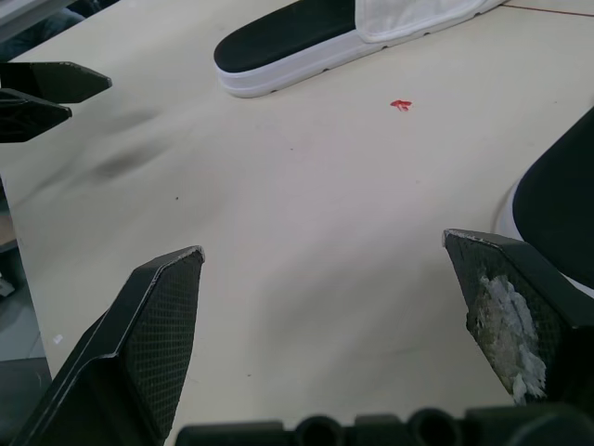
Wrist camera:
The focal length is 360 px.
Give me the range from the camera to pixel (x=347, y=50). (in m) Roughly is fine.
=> Depth: 0.26 meters.
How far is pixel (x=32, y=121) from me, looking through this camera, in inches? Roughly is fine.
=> The depth is 8 inches.
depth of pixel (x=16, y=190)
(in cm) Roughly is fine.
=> About 29 centimeters from the camera.
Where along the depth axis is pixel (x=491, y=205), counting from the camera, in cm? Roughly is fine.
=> Pixel (x=491, y=205) sits about 16 centimeters away.
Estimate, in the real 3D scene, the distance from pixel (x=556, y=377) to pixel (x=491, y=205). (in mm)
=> Around 114 millimeters, point to point.
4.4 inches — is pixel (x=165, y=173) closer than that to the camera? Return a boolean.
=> false
